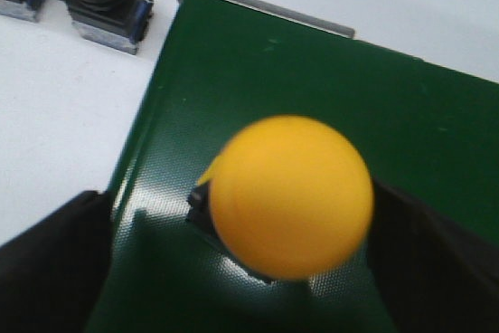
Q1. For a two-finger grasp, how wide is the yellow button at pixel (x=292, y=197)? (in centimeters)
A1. 4

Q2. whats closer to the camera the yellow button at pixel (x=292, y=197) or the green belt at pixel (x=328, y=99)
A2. yellow button

